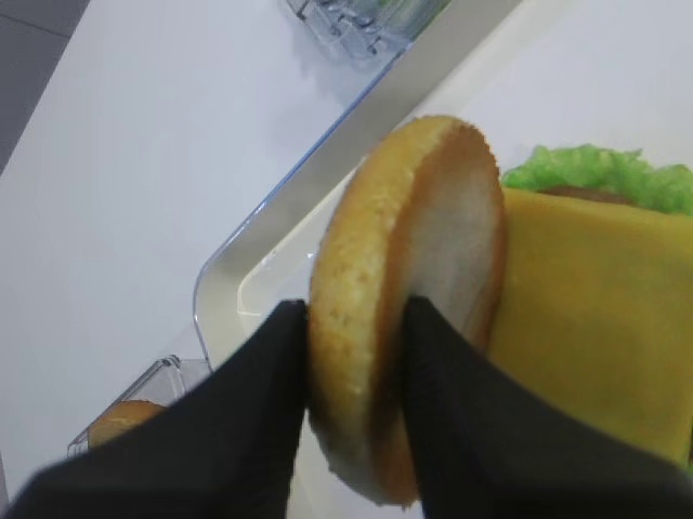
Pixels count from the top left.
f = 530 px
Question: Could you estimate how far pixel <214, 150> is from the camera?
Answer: Pixel <214, 150> sits about 355 millimetres away.

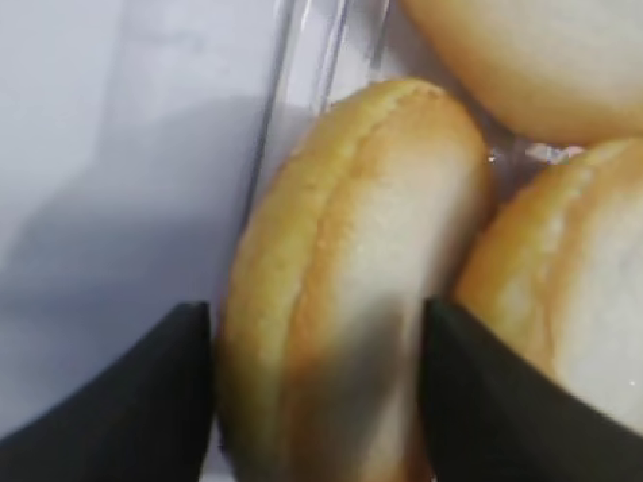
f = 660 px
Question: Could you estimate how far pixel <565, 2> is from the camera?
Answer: Pixel <565, 2> sits about 145 millimetres away.

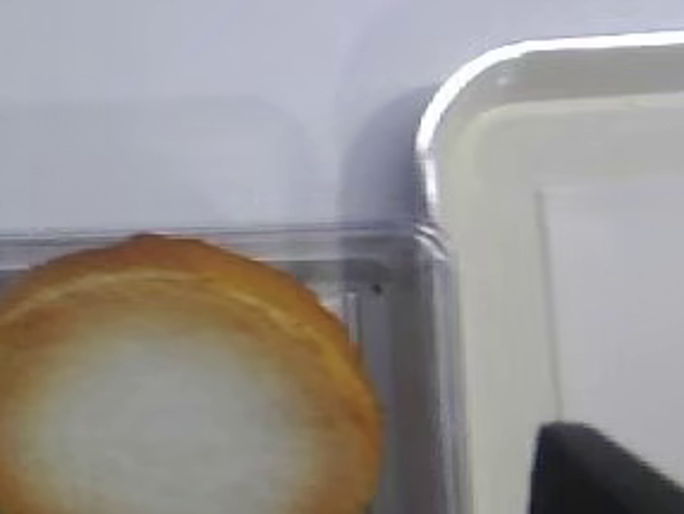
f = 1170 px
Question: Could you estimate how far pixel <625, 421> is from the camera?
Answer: Pixel <625, 421> sits about 308 millimetres away.

